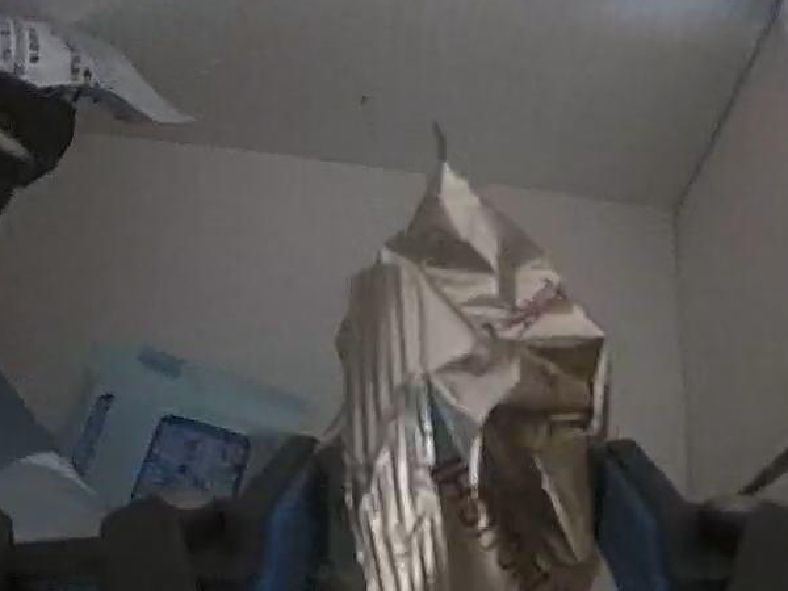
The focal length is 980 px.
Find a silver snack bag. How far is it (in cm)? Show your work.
Location: (470, 361)
Endpoints: (343, 450), (592, 440)
Size in the image = sqrt((592 - 343)^2 + (450 - 440)^2) = 249 px
Physical size: about 3.3 cm
Distance from the camera = focal length * physical size / size in the image = 980 * 3.3 / 249 = 13.0 cm
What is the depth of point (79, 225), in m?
0.245
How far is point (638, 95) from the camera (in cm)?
24.4
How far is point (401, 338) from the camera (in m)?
0.127
